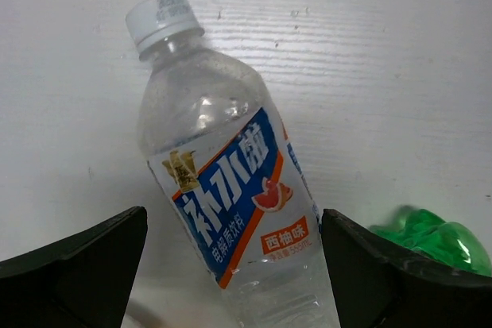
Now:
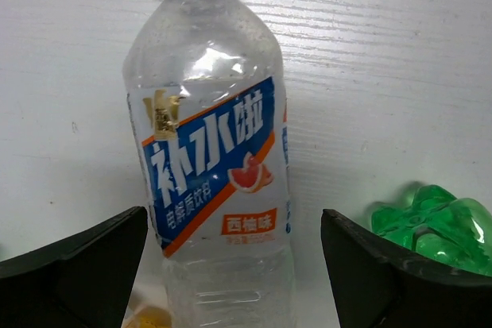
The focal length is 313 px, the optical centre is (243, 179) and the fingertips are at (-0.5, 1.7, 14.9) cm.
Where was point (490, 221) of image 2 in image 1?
[475, 243]
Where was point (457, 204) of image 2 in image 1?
[445, 227]
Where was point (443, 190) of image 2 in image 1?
[431, 214]
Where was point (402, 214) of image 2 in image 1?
[396, 238]
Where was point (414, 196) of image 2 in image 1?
[406, 220]
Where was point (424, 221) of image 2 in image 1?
[416, 245]
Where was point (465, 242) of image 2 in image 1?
[454, 263]
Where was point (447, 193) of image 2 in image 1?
[436, 216]
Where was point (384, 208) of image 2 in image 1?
[379, 232]
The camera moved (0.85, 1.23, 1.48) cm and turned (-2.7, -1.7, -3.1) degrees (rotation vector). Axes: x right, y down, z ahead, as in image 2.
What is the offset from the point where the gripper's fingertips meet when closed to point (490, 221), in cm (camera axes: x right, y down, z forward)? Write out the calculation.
In image 1: (475, 243)
Lens distortion: small
Corrected for the turn = (475, 243) rotated by (2.7, 1.7, 3.1) degrees = (484, 242)
Parallax in y = 242 - 221 = 21 px
Pixels from centre = 242 - 179 = 63 px
Depth = (focal length * move down - pixels from centre * move ahead) / parallax = (313 * 1.23 - 63 * 1.48) / 21 = (384.99 - 93.24) / 21 = 291.75 / 21 = 13.9 cm
Right of the camera = (x - centre x) * depth / focal length = (490 - 243) * 13.9 / 313 = 11.0 cm
Down from the camera = (y - centre y) * depth / focal length = (221 - 179) * 13.9 / 313 = 1.9 cm
Offset = (right, down, depth) - fingertips = (11.0, 1.9, 13.9) - (-0.5, 1.7, 14.9) = (11.5, 0.2, -1.0) cm
Between the fingers? no
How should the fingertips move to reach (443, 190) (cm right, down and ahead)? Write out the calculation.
In image 1: (431, 214)
Lens distortion: small
Corrected for the turn = (431, 214) rotated by (2.7, 1.7, 3.1) degrees = (441, 210)
Parallax in y = 210 - 190 = 20 px
Pixels from centre = 210 - 179 = 31 px
Depth = (focal length * move down - pixels from centre * move ahead) / parallax = (313 * 1.23 - 31 * 1.48) / 20 = (384.99 - 45.88) / 20 = 339.11 / 20 = 17.0 cm
Right of the camera = (x - centre x) * depth / focal length = (443 - 243) * 17.0 / 313 = 10.9 cm
Down from the camera = (y - centre y) * depth / focal length = (190 - 179) * 17.0 / 313 = 0.6 cm
Offset = (right, down, depth) - fingertips = (10.9, 0.6, 17.0) - (-0.5, 1.7, 14.9) = (11.4, -1.1, 2.1) cm
Between the fingers? no
